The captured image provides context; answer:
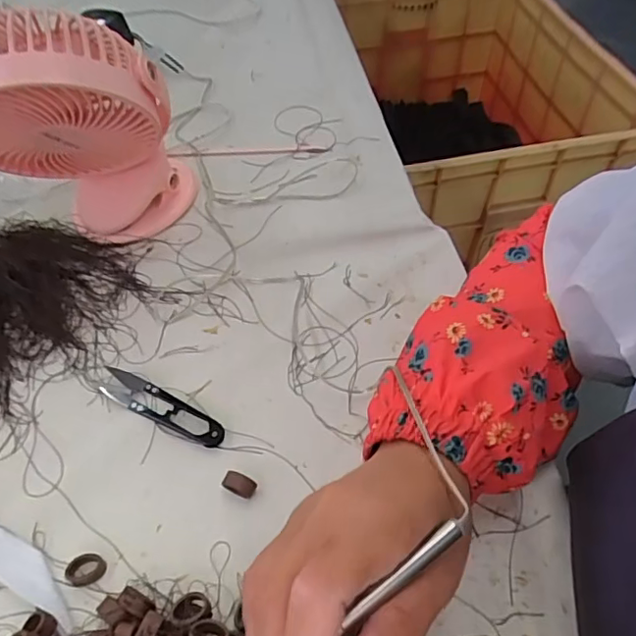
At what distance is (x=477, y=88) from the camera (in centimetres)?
161.9

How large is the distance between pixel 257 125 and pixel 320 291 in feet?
0.717

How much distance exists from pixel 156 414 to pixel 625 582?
28.4cm

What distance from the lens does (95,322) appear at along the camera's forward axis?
1.403 ft

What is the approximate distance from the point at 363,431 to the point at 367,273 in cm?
13.7

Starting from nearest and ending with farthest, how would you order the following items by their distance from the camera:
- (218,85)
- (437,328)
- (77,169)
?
(437,328) → (77,169) → (218,85)

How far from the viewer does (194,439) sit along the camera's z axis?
14.50 inches

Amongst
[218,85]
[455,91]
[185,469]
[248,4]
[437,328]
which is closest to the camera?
[437,328]

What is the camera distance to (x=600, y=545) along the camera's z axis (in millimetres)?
268

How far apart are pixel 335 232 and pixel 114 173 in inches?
7.40

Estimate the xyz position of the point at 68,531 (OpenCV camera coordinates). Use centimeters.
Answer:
(-15.2, 13.0, 33.6)

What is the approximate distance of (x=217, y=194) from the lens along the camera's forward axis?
495 mm

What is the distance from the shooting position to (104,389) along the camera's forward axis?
1.280 feet

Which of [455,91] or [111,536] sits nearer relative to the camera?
[111,536]

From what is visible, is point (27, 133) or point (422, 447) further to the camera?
point (27, 133)

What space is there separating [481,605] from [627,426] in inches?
5.15

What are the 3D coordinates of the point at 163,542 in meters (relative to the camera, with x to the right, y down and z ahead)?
(-0.094, 0.136, 0.334)

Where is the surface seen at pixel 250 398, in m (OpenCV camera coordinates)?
(-0.047, 0.057, 0.388)

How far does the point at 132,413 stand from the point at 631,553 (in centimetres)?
30.0

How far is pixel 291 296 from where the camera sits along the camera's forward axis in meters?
0.434

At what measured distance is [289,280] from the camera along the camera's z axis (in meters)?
0.448

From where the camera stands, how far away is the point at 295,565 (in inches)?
8.65

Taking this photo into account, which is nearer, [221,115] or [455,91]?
[221,115]
